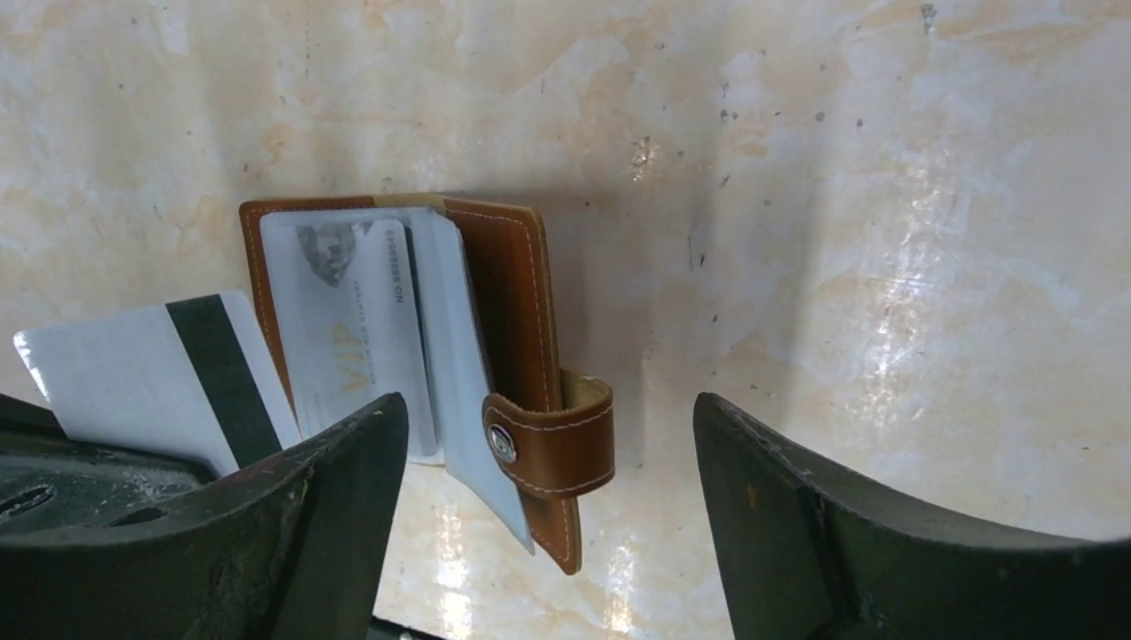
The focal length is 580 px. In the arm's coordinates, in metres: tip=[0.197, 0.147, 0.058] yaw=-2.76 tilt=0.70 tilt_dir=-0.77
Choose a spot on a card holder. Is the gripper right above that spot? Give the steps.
Card holder: at (547, 406)
Spot straight below the gripper: (550, 403)
Gap right in the picture ≈ 0.004 m
Gap up in the picture ≈ 0.005 m
Picture right, in the arm's axes = (cos(yaw), sin(yaw)) = (cos(-2.76), sin(-2.76)) = (-0.928, -0.372)
Picture up, in the arm's axes = (-sin(yaw), cos(yaw)) = (0.372, -0.928)
Move = gap right × picture right + gap up × picture up = 0.004 × (-0.928, -0.372) + 0.005 × (0.372, -0.928) = (-0.002, -0.006) m
Target = tip + move = (0.197, 0.147) + (-0.002, -0.006) = (0.195, 0.141) m
Length of the move = √((-0.002)² + (-0.006)²) = 0.006 m
Lined up (within 0.02 m)? 0.006 < 0.02, so yes
